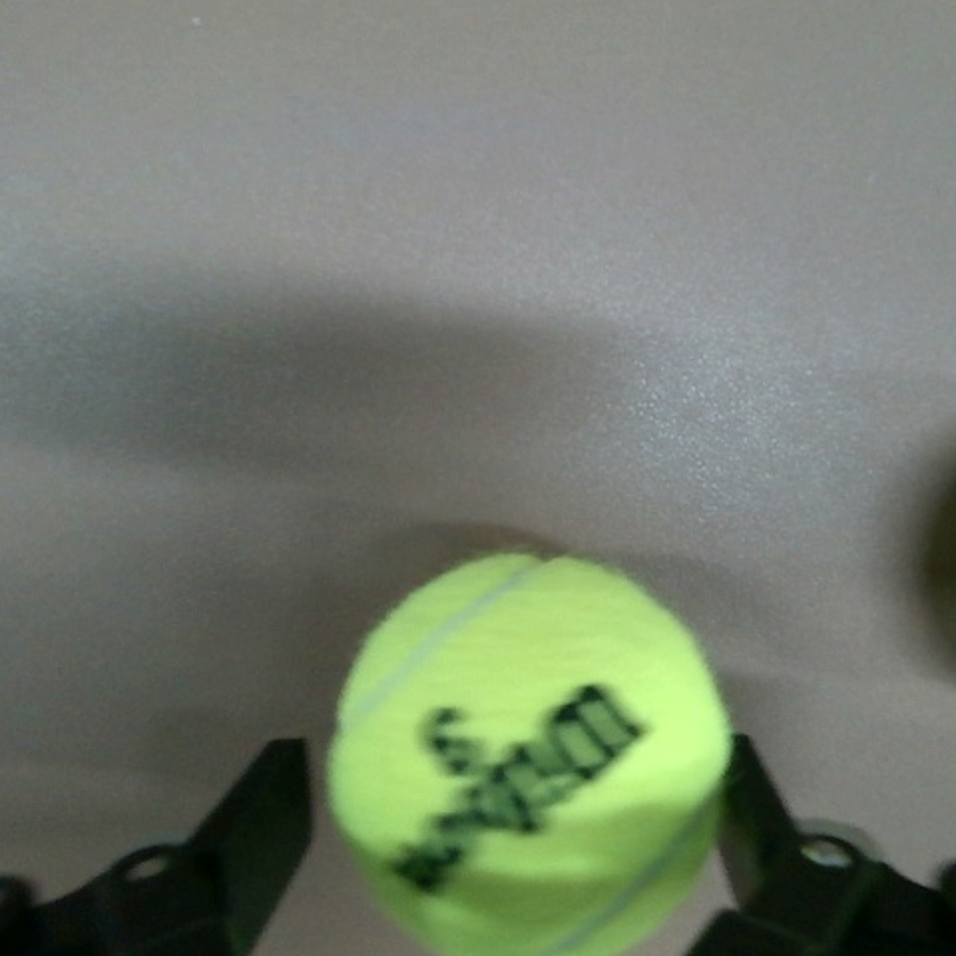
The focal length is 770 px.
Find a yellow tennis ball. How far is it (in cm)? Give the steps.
Pixel: (528, 755)
Edge pixels: (329, 754), (727, 754)
Size in pixels = 727 - 329 = 398 px
Physical size ≈ 6.5 cm
Distance from the camera = focal length × physical size / size in pixels = 770 × 6.5 / 398 = 12.6 cm
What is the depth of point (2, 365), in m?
0.153
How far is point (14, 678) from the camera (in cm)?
16.1
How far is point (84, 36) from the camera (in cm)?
14.8
